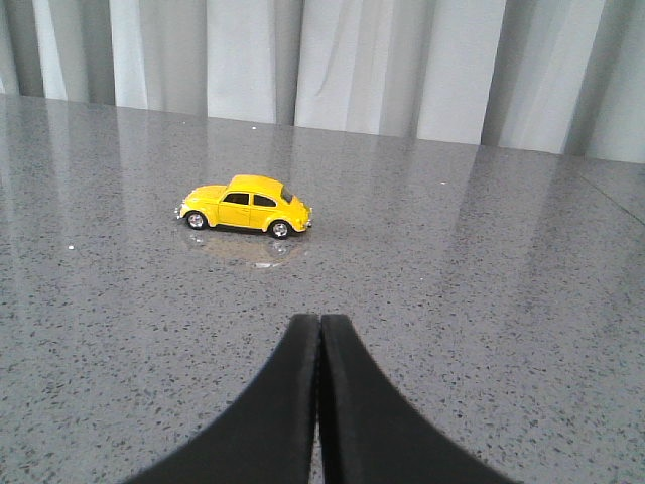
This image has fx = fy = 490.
**Question:** Tell me the distance from the viewpoint to the point at (308, 457).
**Answer:** The point at (308, 457) sits about 6.8 centimeters away.

**Question:** Range to the point at (508, 260)?
**Answer:** I'd say 41.2 centimeters.

**Question:** Tell me if the point at (382, 111) is beyond 31 centimeters from the camera. (Y/N)
**Answer:** Y

**Question:** Which object lies further away from the lens, the point at (307, 401) or the point at (272, 189)?
**Answer:** It would be the point at (272, 189).

